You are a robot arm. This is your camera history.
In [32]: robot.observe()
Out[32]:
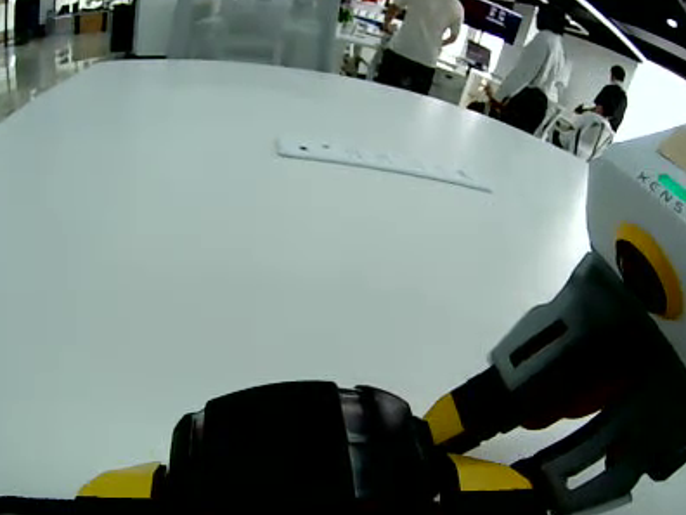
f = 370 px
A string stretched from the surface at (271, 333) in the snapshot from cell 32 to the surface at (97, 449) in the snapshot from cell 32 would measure 11.6 cm.
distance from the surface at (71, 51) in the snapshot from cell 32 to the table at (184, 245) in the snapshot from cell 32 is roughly 592.1 cm
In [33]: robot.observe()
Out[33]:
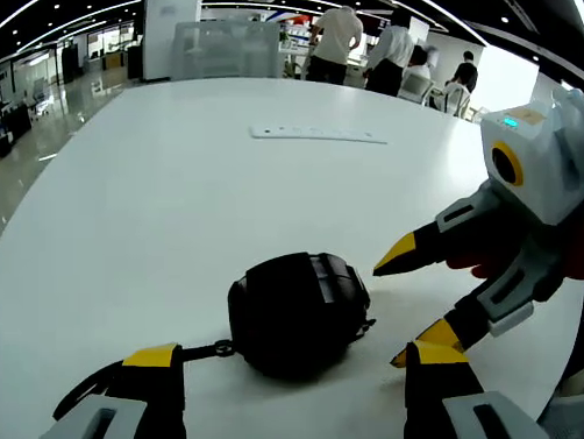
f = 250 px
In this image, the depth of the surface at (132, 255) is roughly 21.0 cm.
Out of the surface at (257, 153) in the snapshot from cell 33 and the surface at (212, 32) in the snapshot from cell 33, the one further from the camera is the surface at (212, 32) in the snapshot from cell 33.
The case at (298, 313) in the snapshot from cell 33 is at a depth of 11.8 cm.
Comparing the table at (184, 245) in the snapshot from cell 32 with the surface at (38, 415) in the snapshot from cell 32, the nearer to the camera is the surface at (38, 415) in the snapshot from cell 32.
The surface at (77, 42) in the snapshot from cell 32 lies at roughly 373.1 cm from the camera.
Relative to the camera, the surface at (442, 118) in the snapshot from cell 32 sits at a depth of 78.8 cm.
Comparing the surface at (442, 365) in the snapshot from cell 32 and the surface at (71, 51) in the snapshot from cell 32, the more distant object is the surface at (71, 51) in the snapshot from cell 32.
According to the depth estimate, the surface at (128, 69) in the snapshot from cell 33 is 394.3 cm from the camera.
